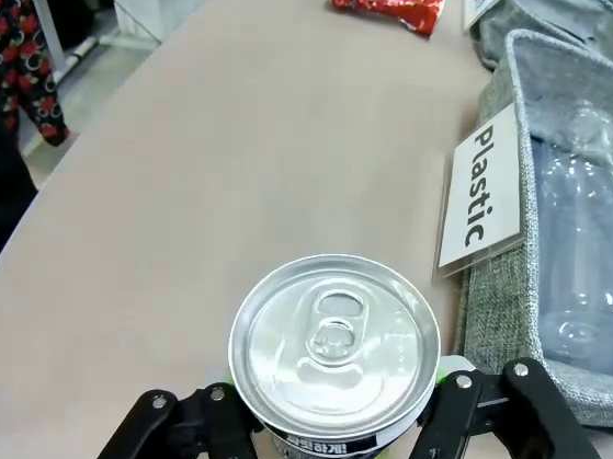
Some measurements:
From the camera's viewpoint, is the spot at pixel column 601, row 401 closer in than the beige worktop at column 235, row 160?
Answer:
Yes
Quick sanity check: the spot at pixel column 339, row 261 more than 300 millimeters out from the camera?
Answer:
No
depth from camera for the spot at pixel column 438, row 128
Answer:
It's roughly 33 centimeters from the lens.
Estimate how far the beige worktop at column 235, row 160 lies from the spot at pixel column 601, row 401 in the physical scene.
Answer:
Best guess: 27 centimeters.
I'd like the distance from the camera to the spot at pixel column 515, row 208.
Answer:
It's roughly 20 centimeters from the lens.
